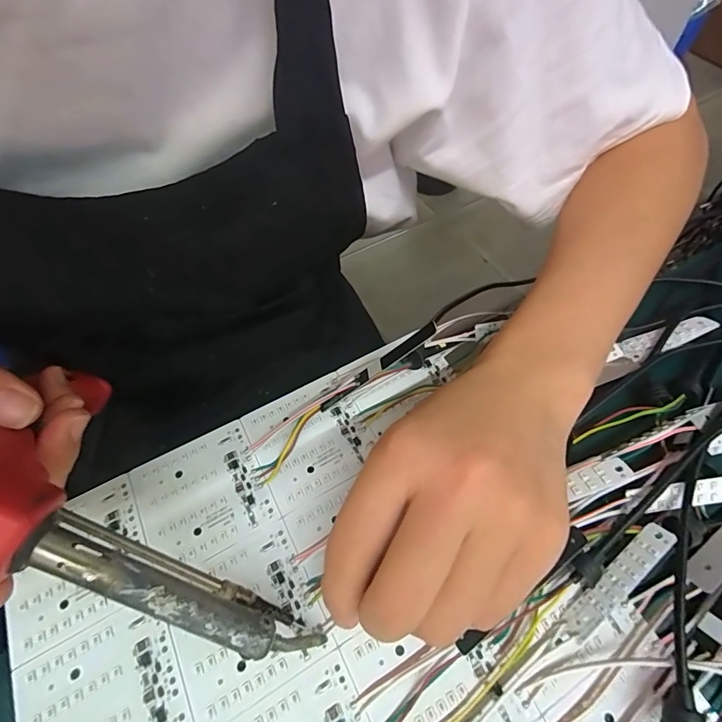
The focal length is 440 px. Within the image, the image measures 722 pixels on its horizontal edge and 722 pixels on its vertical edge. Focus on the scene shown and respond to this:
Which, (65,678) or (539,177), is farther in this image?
(539,177)

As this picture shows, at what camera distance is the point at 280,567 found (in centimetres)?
19.8

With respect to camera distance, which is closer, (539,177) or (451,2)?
(451,2)

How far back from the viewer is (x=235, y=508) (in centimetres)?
21.1

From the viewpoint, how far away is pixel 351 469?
21.9cm

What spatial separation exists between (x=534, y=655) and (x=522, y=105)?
24.0cm

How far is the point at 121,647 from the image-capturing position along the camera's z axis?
7.28 inches

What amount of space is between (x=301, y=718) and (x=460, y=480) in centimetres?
11.7

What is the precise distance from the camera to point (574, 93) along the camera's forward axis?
0.204 metres

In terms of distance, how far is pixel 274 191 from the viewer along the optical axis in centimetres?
18.4

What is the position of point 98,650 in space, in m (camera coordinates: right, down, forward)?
(-0.105, 0.115, 0.185)

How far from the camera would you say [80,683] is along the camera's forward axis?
0.179 m

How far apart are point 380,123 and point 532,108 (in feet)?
0.260

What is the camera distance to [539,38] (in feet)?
0.596

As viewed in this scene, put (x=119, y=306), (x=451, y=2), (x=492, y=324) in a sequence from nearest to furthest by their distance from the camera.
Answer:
(x=451, y=2), (x=119, y=306), (x=492, y=324)

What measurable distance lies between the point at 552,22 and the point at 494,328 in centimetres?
14.6

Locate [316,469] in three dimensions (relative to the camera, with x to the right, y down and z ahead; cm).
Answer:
(-2.2, 5.3, 22.0)

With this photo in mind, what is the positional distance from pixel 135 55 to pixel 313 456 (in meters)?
0.179

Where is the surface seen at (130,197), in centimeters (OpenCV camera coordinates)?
(-8.2, -5.9, 15.6)

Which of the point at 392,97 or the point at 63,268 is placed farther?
the point at 63,268

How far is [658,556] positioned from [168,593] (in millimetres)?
190

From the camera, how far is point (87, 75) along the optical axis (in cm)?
15.1

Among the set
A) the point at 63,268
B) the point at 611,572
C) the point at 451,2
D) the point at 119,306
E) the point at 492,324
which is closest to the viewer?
the point at 451,2
